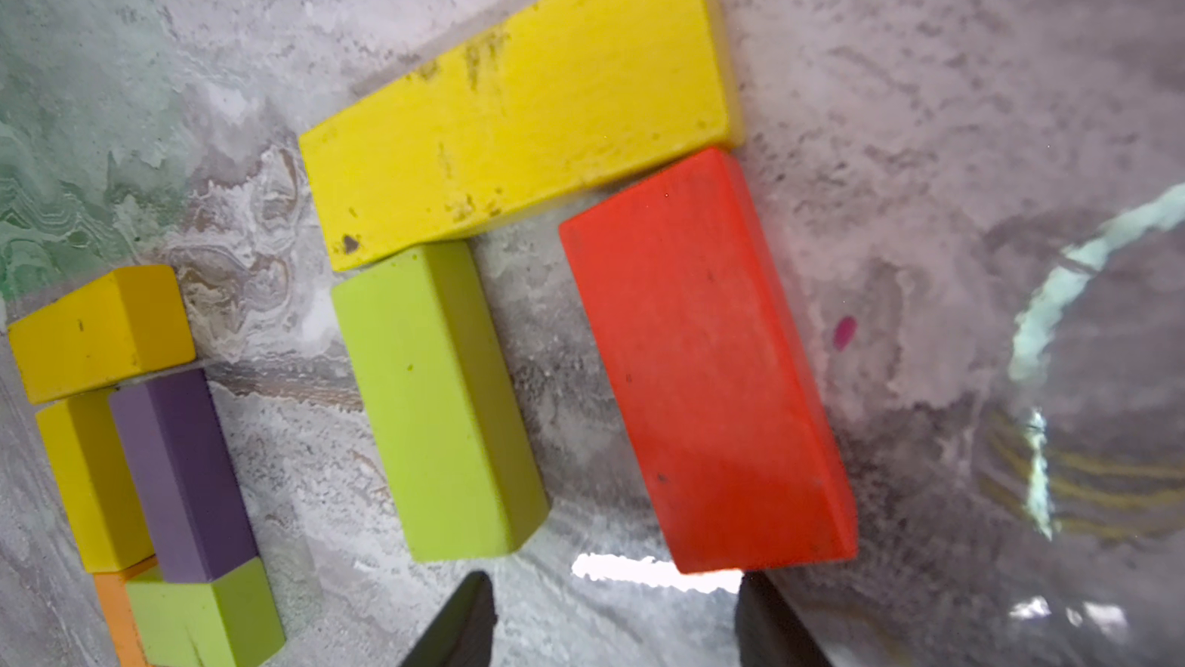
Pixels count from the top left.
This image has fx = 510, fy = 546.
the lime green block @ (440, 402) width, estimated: 3.3 cm
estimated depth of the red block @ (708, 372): 7.8 cm
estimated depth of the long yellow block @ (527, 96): 8.4 cm
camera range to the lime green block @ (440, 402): 10.3 cm
